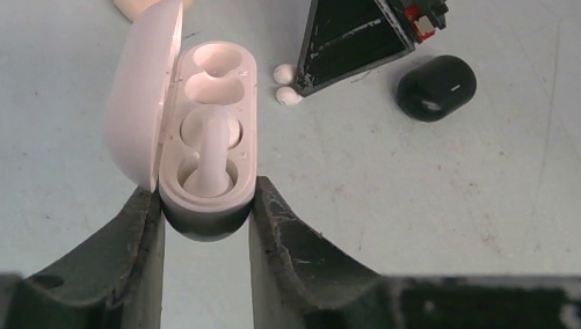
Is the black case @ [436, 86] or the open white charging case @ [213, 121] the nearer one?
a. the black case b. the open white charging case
b. the open white charging case
